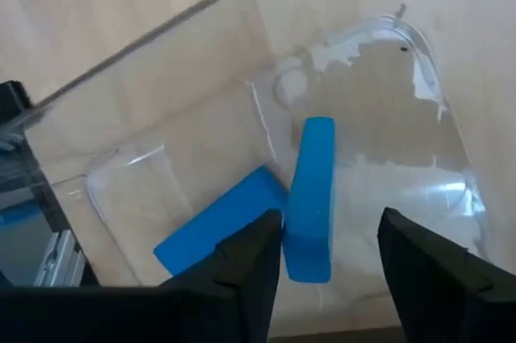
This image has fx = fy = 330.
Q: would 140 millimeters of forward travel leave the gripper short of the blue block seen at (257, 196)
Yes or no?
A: No
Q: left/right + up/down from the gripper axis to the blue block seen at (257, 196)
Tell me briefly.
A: Shift 36 millimeters to the left and 22 millimeters down.
